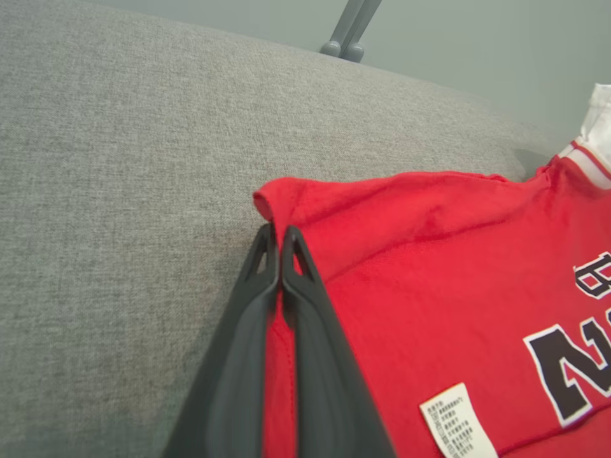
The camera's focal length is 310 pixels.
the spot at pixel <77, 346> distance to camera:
9.0 cm
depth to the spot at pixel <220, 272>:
12.2 cm
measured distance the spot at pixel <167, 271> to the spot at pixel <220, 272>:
2.0 cm
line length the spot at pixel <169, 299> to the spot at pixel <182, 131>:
8.6 cm
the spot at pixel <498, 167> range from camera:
26.4 cm
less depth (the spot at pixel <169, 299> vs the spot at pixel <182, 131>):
the spot at pixel <169, 299>
